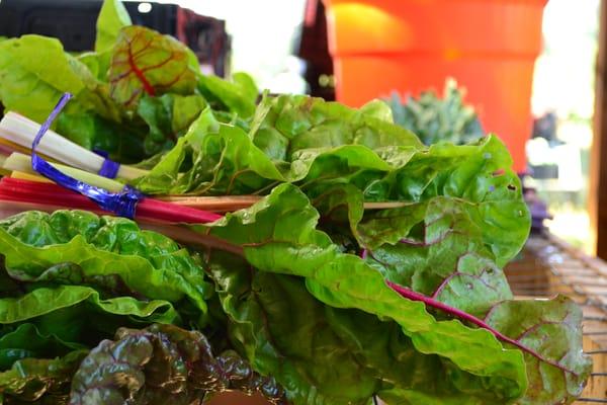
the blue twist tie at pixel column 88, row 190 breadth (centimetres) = 0.8
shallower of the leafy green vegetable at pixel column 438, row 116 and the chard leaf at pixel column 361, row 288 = chard leaf
